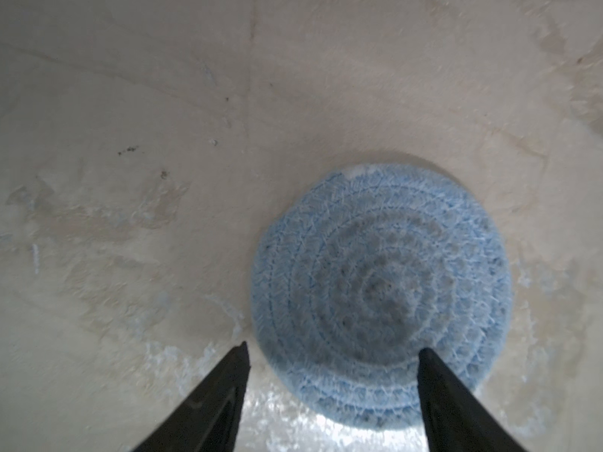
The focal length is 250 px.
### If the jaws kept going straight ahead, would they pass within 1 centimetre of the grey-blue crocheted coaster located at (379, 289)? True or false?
False

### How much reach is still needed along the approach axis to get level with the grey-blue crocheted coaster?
1.9 centimetres

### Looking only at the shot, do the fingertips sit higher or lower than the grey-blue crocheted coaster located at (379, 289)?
Lower

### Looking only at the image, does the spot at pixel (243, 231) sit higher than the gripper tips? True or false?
True

